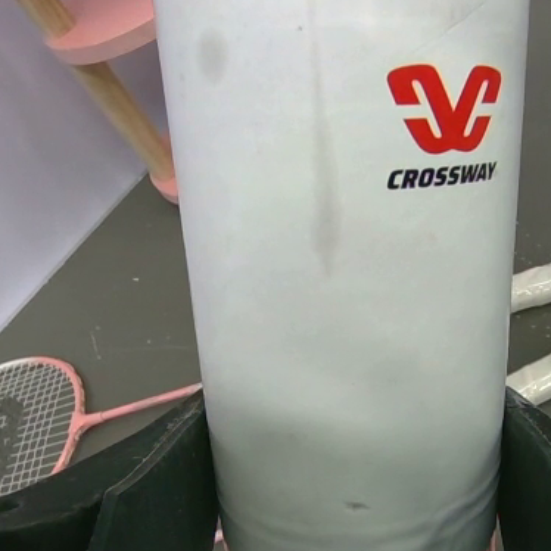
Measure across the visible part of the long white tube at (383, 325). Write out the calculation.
Real size: about 5.8 cm
Endpoints: (196, 325), (507, 325)
Size in the image = 507 - 196 = 311 px
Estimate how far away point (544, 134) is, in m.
0.52
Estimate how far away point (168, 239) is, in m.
0.61
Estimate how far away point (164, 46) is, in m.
0.09
